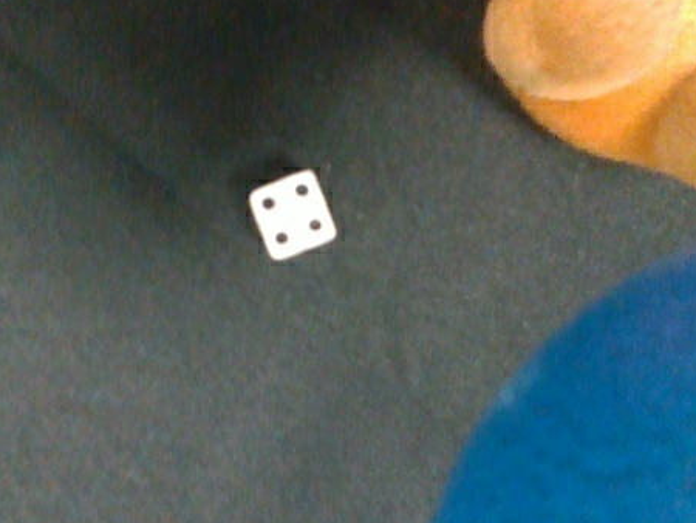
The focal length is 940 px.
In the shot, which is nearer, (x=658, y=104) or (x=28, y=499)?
(x=658, y=104)

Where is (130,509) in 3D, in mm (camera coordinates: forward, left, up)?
(228, 53, -61)

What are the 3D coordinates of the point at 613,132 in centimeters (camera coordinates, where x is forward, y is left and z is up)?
(20.4, -5.7, 2.8)

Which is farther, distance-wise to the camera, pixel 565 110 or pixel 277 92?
pixel 277 92

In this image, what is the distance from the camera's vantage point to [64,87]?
0.232 metres

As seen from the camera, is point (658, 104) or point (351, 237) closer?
point (658, 104)

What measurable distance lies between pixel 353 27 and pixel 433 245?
5.7 centimetres

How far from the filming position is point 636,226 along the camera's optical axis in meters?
0.230

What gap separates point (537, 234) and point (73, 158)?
0.378ft

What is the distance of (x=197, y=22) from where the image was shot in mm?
233

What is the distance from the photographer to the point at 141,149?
0.760 feet

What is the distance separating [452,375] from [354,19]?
0.296 ft

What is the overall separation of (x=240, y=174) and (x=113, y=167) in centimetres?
3.1

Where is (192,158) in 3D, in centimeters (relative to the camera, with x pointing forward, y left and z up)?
(23.1, 3.8, 2.5)

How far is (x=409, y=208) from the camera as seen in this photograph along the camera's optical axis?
0.757 ft

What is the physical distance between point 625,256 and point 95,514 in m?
0.143

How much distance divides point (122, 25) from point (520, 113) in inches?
3.93

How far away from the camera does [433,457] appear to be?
0.228 m

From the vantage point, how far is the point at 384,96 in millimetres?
232

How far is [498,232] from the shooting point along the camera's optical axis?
0.230 m

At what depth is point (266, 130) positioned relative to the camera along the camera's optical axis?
0.231 metres
